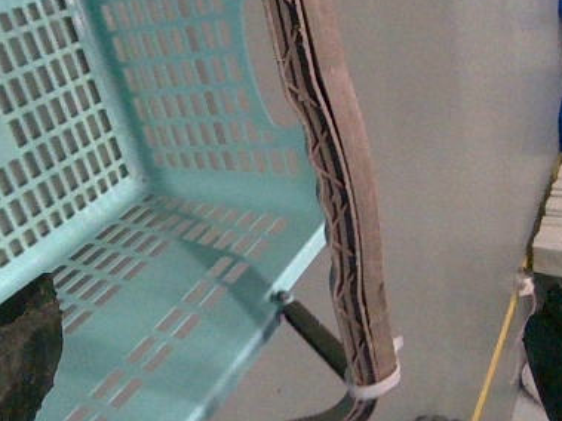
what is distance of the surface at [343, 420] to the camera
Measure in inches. 12.2 in
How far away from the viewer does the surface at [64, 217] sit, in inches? 19.3 in
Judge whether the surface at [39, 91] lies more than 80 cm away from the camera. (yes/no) No
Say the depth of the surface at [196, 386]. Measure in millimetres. 360 mm
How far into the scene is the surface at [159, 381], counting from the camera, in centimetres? 36.4 cm
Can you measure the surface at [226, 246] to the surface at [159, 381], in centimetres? 13.1 cm
